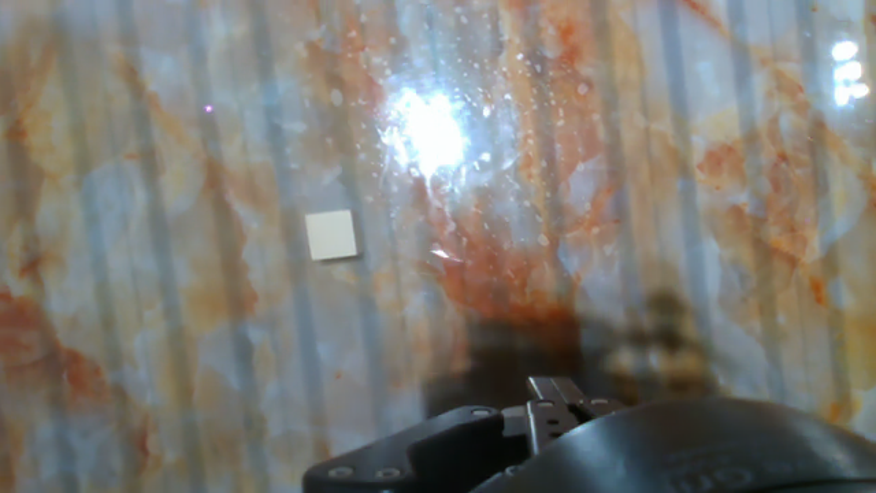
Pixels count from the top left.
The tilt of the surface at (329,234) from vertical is 86 deg.
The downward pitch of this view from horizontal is 87 deg.
